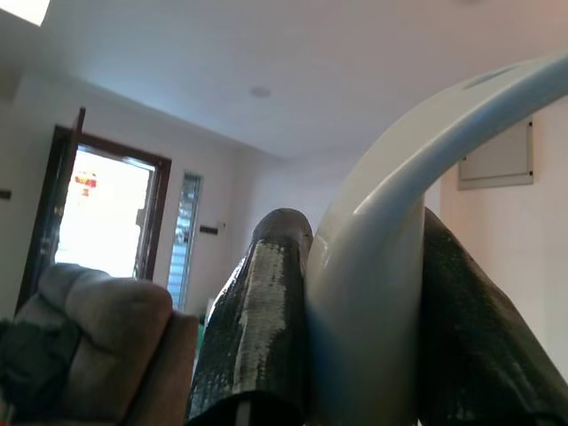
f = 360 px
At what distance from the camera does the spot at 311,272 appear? 6.2 centimeters
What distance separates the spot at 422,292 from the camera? 6.1 centimeters
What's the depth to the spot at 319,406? 6.4 centimeters
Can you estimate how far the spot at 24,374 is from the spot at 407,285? 113.1 centimeters
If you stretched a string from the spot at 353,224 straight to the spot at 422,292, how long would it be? 1.8 centimeters
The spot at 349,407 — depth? 6.2 centimeters
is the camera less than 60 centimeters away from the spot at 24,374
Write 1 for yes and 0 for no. 0
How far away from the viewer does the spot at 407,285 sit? 5.8 centimeters
